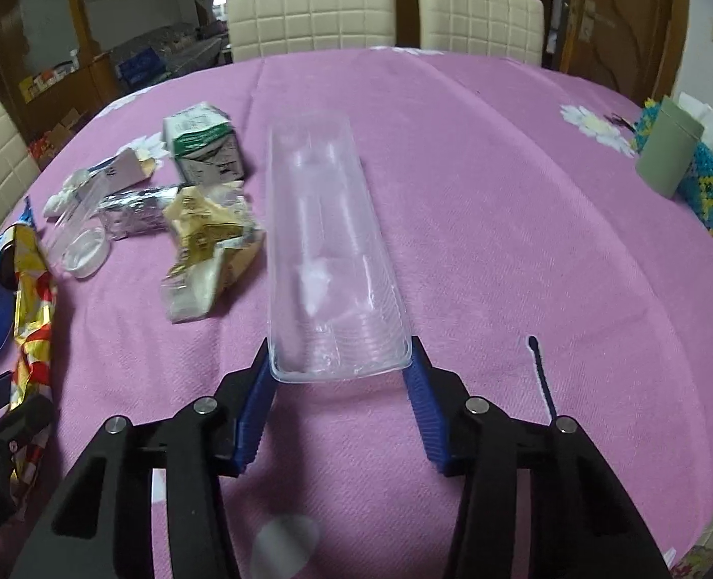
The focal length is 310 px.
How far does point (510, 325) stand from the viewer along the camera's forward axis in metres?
0.137

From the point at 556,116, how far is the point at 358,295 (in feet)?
1.256

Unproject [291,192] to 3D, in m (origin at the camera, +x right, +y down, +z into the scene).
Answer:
(-0.041, -0.062, 0.189)

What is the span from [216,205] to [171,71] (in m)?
3.009

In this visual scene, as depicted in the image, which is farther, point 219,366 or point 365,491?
point 219,366

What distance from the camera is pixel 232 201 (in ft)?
0.523

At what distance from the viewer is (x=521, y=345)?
0.131 metres

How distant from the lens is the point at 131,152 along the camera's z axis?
191 millimetres

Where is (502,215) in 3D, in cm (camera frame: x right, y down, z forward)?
(9.4, -4.6, 18.1)

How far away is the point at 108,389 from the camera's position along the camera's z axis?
11.4 centimetres

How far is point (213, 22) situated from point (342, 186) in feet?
19.487

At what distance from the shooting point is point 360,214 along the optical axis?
176 millimetres

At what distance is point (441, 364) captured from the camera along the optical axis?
0.419 feet

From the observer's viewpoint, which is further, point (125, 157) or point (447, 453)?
point (125, 157)

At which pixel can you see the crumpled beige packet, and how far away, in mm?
[209,246], 135 mm

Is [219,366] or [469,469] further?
[219,366]

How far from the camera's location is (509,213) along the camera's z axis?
183 mm

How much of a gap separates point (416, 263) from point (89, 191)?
0.278 metres

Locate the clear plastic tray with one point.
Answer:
(327, 231)

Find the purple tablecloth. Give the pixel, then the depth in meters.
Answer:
(520, 201), 0.191 meters
